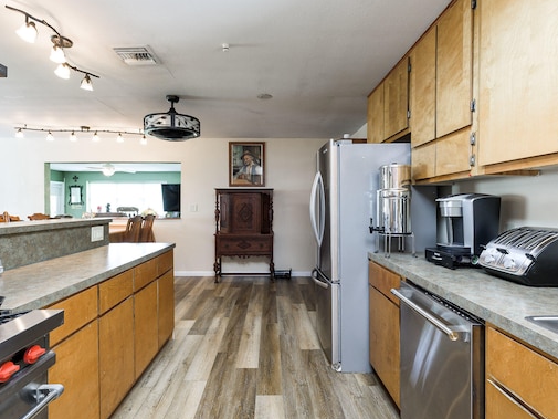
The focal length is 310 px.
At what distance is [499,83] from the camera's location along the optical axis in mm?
1405

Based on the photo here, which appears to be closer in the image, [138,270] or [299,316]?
[138,270]

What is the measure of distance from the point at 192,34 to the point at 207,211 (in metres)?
3.48

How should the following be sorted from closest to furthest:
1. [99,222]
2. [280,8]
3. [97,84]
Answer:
1. [280,8]
2. [99,222]
3. [97,84]

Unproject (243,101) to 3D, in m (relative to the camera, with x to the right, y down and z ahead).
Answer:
(-0.39, -1.20, 3.49)

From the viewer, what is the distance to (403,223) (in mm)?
1991

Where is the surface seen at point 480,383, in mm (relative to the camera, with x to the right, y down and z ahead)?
(658, 569, 1016)

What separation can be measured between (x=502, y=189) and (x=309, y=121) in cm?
284

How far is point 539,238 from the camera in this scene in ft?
4.29

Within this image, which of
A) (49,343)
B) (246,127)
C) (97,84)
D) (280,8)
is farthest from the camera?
(246,127)

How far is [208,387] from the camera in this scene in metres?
1.99

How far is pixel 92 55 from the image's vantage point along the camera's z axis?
8.01 feet

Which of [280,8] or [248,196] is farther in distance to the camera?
[248,196]

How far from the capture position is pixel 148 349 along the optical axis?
6.86 feet

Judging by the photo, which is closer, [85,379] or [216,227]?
[85,379]

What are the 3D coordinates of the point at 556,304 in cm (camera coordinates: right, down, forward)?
(92, 32, 104)

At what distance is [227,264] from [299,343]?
9.35 feet

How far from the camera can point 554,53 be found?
115 cm

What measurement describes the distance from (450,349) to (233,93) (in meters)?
2.93

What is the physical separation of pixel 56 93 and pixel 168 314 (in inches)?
104

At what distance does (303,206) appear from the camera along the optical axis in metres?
5.33

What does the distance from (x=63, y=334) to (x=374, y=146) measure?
2.06 m

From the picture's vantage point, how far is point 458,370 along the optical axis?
110 centimetres
